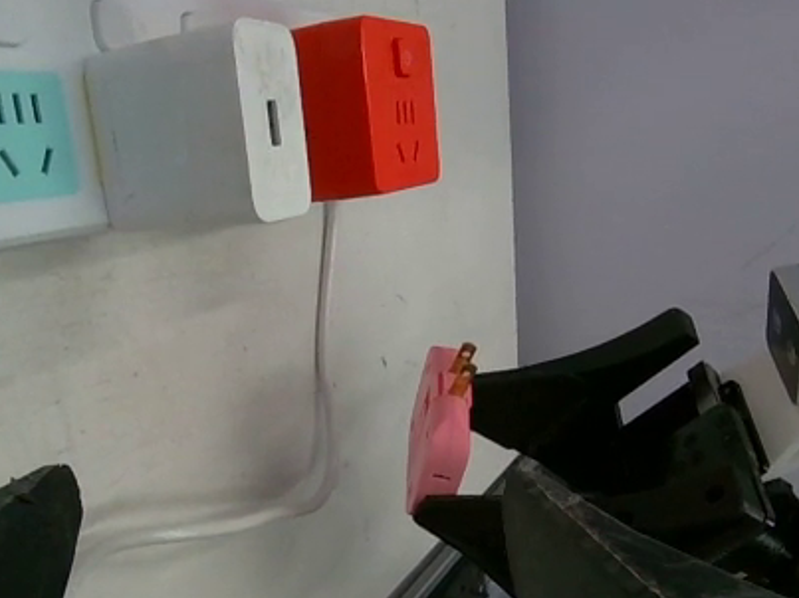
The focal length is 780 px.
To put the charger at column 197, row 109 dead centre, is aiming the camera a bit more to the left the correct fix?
Yes
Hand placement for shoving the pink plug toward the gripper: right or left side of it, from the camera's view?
Right
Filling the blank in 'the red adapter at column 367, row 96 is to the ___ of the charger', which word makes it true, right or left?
Right
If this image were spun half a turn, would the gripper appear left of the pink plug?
No
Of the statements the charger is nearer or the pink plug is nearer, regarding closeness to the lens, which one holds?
The charger is nearer
